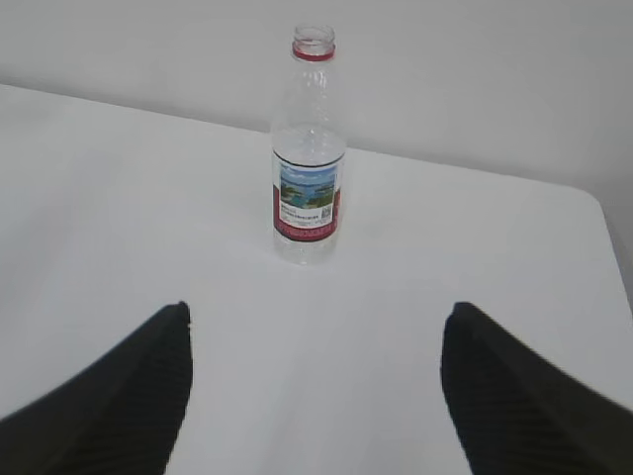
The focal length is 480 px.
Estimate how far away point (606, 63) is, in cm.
51.2
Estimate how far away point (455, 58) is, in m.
0.546
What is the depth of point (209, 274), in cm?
45.8
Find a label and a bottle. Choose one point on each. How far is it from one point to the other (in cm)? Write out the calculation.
Label: at (307, 192), depth ≈ 40.7 cm
Bottle: at (309, 142), depth ≈ 37.9 cm
Gap in the image plane ≈ 3.7 cm
Depth gap = 40.7 - 37.9 = 2.8 cm
Total distance = √(gap in the image plane² + depth gap²) = √(3.7² + 2.8²) = 4.6 cm
